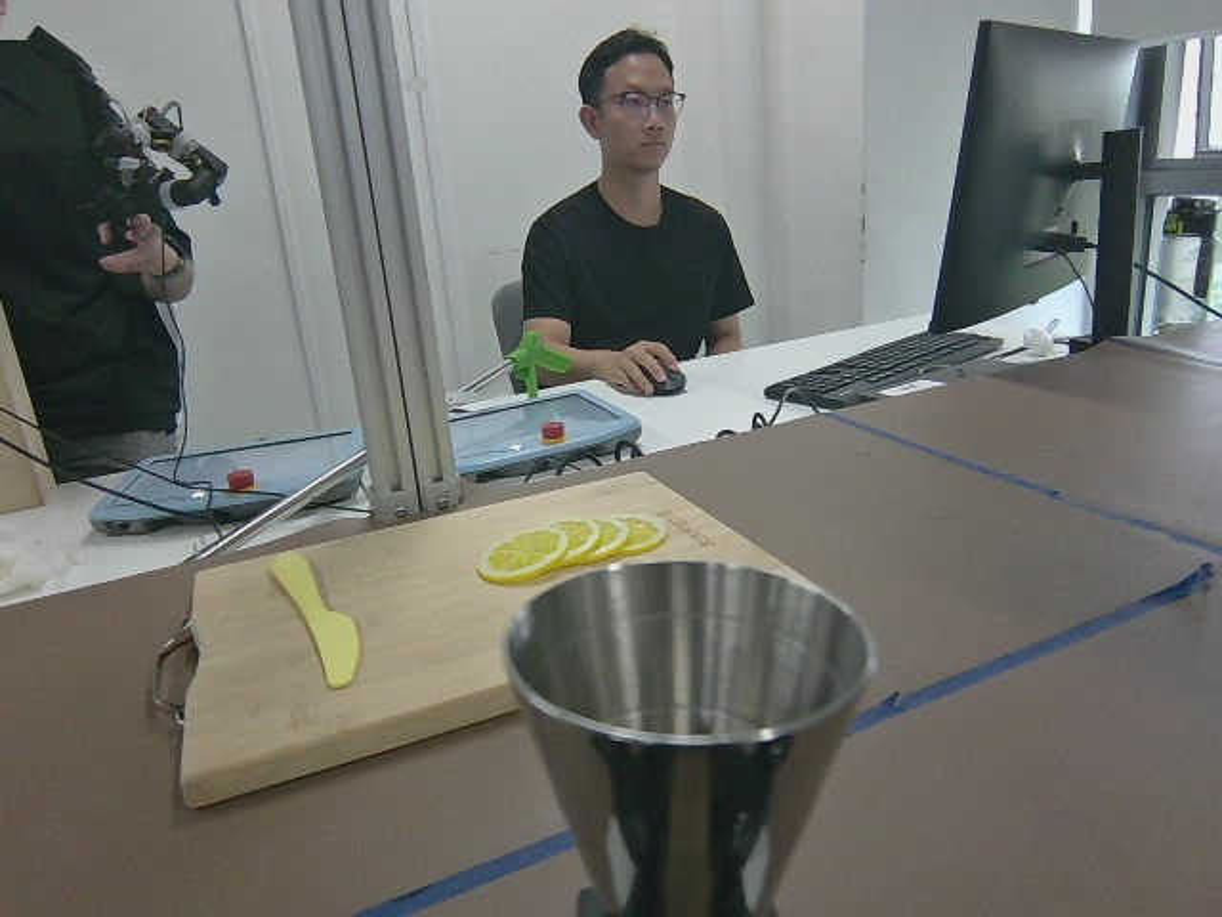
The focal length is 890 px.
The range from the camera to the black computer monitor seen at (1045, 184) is 1055mm.
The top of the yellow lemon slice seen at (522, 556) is 28mm above the work surface.
